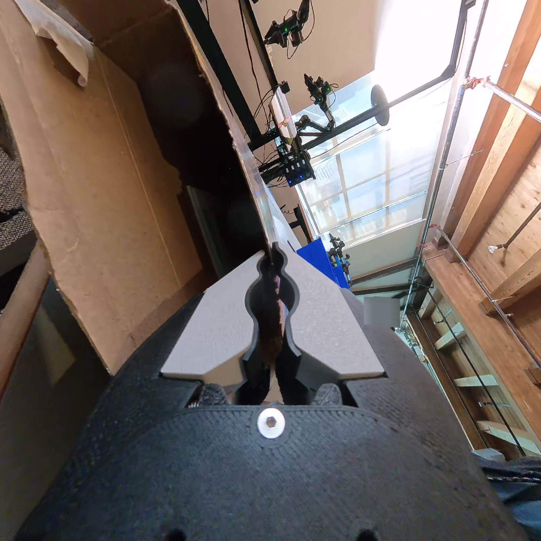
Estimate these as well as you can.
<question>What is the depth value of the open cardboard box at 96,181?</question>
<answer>10.8 cm</answer>
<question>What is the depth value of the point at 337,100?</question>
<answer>250.0 cm</answer>
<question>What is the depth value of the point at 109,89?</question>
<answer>12.9 cm</answer>
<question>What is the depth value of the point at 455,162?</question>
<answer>344.6 cm</answer>
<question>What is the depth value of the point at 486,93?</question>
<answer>254.4 cm</answer>
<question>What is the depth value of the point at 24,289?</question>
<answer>10.0 cm</answer>
